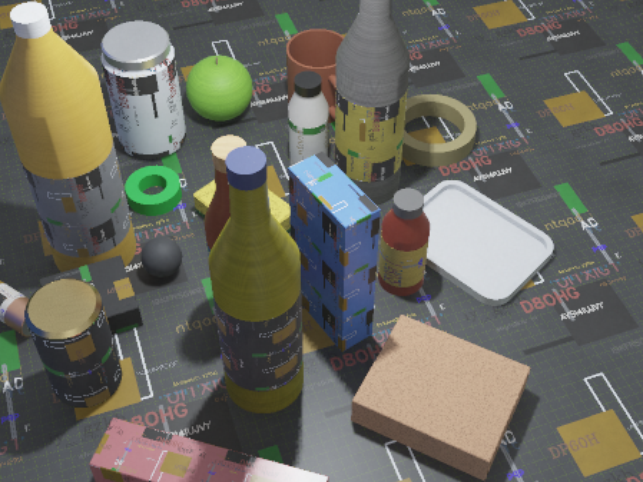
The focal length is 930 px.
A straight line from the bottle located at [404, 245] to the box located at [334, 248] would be 4.4 inches long.
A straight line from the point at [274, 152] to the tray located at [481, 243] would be 10.9 inches long.
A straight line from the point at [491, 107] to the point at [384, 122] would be 10.2 inches long.
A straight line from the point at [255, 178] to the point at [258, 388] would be 9.9 inches long.
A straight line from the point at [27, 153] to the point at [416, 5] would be 26.0 inches long.
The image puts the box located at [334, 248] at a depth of 32.8 inches.
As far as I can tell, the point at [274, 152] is 44.3 inches from the camera.
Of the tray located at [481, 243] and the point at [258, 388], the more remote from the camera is the tray located at [481, 243].
